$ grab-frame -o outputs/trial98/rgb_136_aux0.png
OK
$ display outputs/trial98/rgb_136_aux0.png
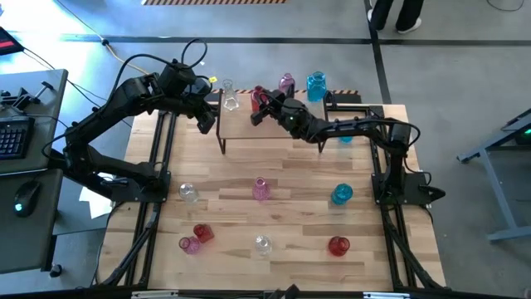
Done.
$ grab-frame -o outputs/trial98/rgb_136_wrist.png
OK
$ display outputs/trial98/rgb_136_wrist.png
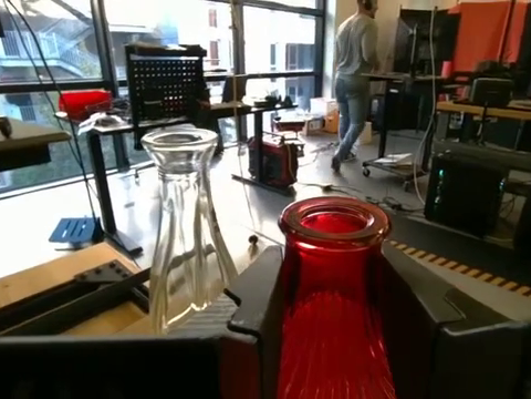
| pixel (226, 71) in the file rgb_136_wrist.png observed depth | 415 centimeters |
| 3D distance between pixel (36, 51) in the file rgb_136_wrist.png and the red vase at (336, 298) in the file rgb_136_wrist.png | 368 centimeters |
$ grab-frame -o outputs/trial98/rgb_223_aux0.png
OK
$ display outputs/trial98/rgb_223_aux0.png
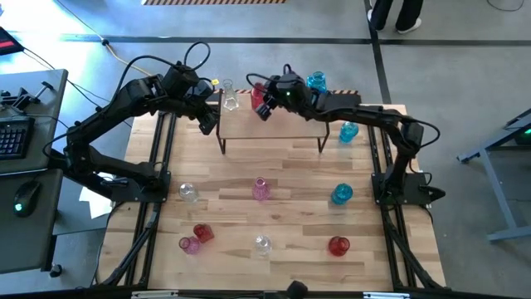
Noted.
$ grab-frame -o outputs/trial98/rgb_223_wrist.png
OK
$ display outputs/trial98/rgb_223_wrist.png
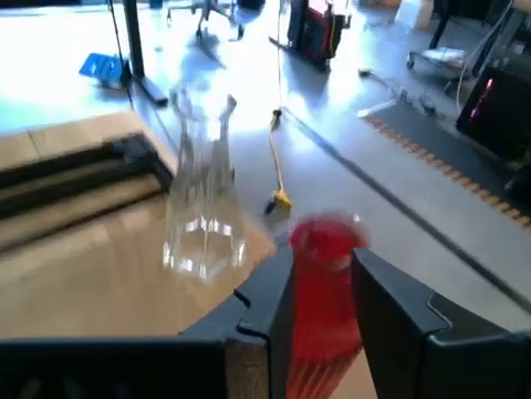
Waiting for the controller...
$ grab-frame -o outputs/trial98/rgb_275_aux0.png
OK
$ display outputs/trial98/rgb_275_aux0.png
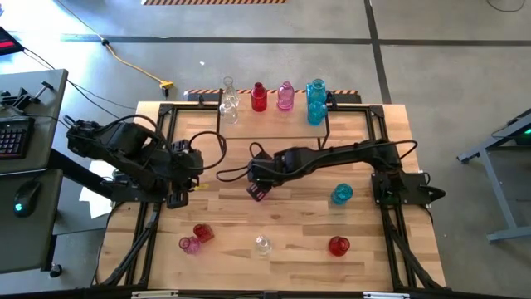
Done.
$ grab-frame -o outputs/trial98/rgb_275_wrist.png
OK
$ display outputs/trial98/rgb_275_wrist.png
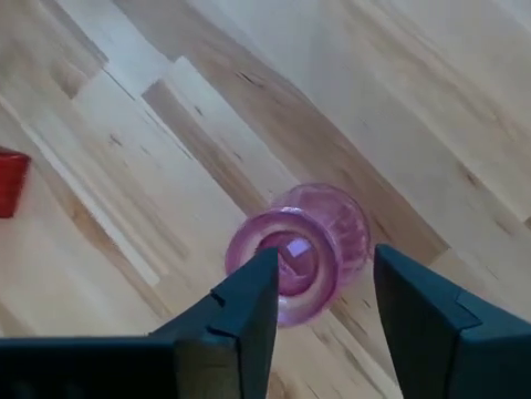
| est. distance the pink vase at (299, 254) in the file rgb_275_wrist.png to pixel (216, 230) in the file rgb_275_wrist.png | 16 centimeters |
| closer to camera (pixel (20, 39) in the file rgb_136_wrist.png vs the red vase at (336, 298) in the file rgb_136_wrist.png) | the red vase at (336, 298) in the file rgb_136_wrist.png |
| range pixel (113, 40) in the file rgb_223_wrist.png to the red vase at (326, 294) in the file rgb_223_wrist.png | 313 centimeters |
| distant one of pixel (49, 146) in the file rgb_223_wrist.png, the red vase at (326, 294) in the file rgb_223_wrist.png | pixel (49, 146) in the file rgb_223_wrist.png |
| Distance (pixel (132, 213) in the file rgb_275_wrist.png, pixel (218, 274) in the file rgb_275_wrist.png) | 8 centimeters |
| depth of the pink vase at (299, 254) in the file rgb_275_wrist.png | 11 centimeters |
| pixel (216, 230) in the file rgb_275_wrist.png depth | 26 centimeters |
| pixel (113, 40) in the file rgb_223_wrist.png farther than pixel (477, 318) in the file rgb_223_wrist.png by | 270 centimeters |
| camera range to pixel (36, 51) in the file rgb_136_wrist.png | 302 centimeters |
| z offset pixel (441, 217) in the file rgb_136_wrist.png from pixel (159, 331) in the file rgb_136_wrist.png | 234 centimeters |
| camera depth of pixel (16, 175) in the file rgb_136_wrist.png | 313 centimeters |
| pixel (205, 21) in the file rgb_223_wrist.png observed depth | 320 centimeters |
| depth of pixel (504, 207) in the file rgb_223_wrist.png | 192 centimeters |
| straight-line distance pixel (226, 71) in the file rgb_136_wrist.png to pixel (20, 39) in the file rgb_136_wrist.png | 194 centimeters |
